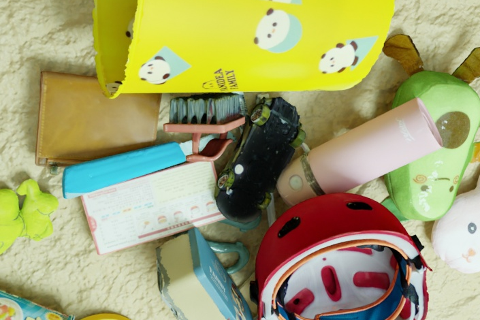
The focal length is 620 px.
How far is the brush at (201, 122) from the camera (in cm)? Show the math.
Opposite edges: (164, 124), (243, 124)
Real size across the view ≈ 8.7 cm
Apparent size = 243 - 164 = 79 px
Depth = focal length * real size / apparent size = 620 * 8.7 / 79 = 68.3 cm
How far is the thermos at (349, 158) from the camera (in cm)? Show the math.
Opposite edges: (279, 193), (433, 120)
Real size across the view ≈ 20.4 cm
Apparent size = sqrt((433 - 279)^2 + (193 - 120)^2) = 170 px
Depth = focal length * real size / apparent size = 620 * 20.4 / 170 = 74.4 cm
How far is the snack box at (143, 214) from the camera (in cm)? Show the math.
Opposite edges: (87, 222), (215, 184)
Real size across the view ≈ 15.6 cm
Apparent size = sqrt((215 - 87)^2 + (222 - 184)^2) = 134 px
Depth = focal length * real size / apparent size = 620 * 15.6 / 134 = 72.2 cm
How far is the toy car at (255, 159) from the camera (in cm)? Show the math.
Opposite edges: (287, 103), (230, 220)
Real size across the view ≈ 15.6 cm
Apparent size = sqrt((287 - 230)^2 + (220 - 103)^2) = 130 px
Depth = focal length * real size / apparent size = 620 * 15.6 / 130 = 74.4 cm
